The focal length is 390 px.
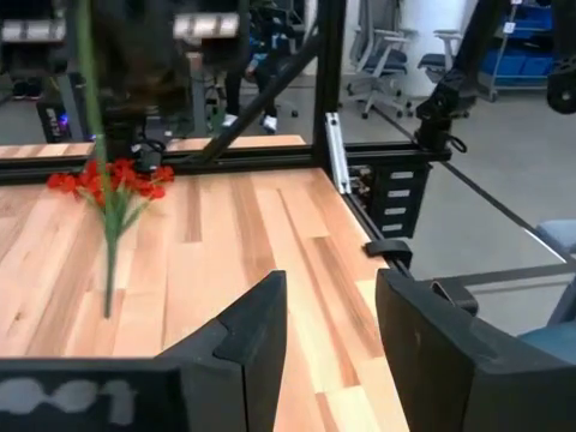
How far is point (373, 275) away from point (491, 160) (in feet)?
9.976

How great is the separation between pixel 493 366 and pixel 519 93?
19.691 feet

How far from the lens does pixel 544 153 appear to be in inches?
127.54

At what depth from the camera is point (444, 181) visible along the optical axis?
9.029 feet

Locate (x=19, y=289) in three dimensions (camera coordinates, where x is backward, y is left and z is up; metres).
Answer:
(-0.442, 0.302, -0.083)

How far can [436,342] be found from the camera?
0.070 meters

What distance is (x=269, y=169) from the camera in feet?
2.425

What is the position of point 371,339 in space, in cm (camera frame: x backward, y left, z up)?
(-39.2, -8.5, -12.6)

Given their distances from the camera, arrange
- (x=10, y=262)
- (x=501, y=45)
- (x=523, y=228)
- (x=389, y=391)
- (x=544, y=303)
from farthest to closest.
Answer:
(x=501, y=45) → (x=523, y=228) → (x=544, y=303) → (x=10, y=262) → (x=389, y=391)

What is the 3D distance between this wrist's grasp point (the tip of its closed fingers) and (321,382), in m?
0.273

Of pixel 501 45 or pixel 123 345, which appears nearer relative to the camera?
pixel 123 345

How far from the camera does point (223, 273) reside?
476 mm

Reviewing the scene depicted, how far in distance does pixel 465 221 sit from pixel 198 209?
81.23 inches

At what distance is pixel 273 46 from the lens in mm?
1978

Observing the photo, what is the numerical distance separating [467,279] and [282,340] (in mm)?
1964

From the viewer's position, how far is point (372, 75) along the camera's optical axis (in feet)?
12.536

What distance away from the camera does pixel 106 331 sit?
1.292ft

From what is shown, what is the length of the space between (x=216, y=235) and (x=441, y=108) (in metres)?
0.492

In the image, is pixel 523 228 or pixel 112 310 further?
pixel 523 228

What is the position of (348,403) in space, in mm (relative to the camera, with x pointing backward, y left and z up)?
(-330, -52, -162)

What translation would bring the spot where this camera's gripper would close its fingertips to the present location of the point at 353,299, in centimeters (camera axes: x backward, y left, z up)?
(-33.2, -6.1, -7.5)

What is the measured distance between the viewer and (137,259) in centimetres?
49.6

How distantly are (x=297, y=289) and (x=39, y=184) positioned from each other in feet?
1.629

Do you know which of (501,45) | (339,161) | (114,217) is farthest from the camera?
(501,45)

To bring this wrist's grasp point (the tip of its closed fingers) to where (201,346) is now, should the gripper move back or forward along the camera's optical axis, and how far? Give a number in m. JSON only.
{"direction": "back", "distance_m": 0.045}

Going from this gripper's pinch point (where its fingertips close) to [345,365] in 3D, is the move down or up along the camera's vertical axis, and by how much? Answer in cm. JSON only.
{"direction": "down", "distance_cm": 12.1}

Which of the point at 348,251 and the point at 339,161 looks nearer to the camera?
the point at 348,251
